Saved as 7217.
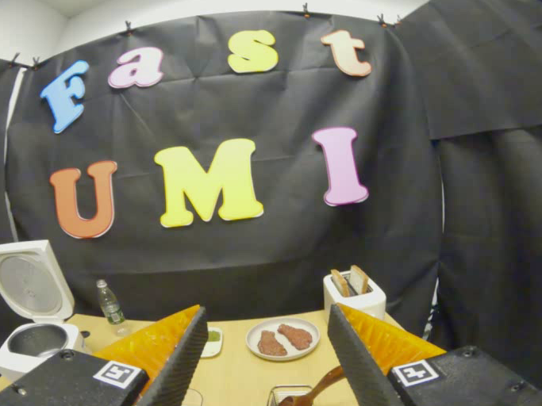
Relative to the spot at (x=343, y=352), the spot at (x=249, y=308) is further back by 750 mm.
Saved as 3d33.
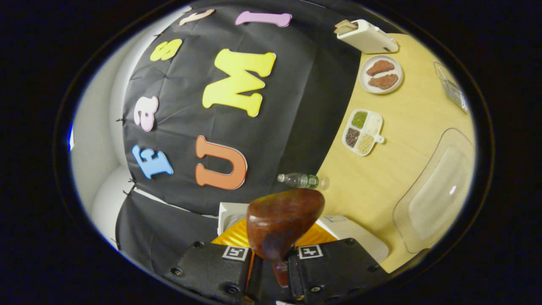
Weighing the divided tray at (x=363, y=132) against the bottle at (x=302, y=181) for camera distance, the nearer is the divided tray.
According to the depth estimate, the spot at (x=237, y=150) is 653 mm from the camera.
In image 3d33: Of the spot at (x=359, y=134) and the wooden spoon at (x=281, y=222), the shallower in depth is the wooden spoon at (x=281, y=222).
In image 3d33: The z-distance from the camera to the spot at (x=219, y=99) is 556 mm.
